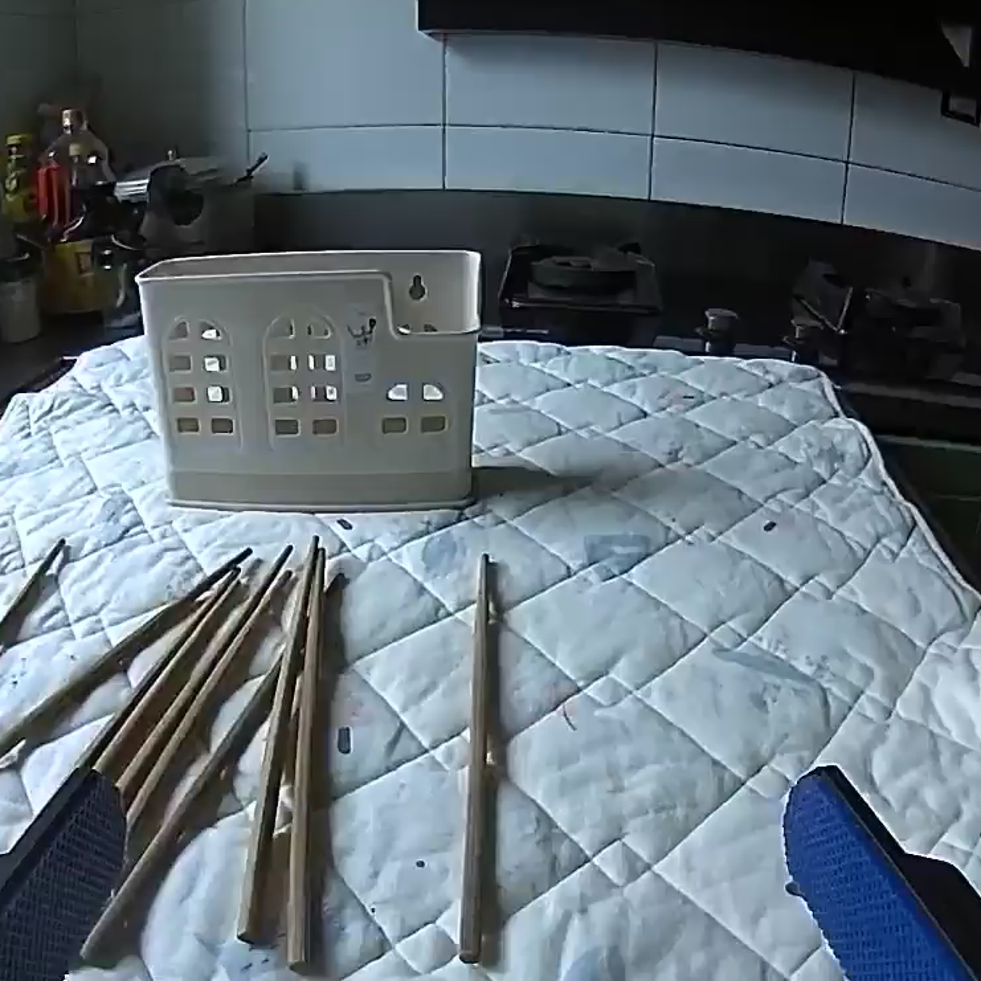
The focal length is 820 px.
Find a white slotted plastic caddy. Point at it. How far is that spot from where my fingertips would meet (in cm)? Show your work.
Where the fingertips would meet: pixel (452, 773), depth ~ 12.9 cm
White slotted plastic caddy: pixel (314, 377), depth ~ 43.8 cm
Forward = object depth - fingertip depth = 43.8 - 12.9 = 30.9 cm
Right of the fingertips ~ -7.3 cm
Down from the fingertips ~ -13.0 cm
Total distance = sqrt(forward**2 + right**2 + down**2) = sqrt(30.9**2 + (-7.3)**2 + (-13.0)**2) = 34.3 cm
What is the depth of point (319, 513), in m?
0.48
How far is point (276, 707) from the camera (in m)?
0.32
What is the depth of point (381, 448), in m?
0.46
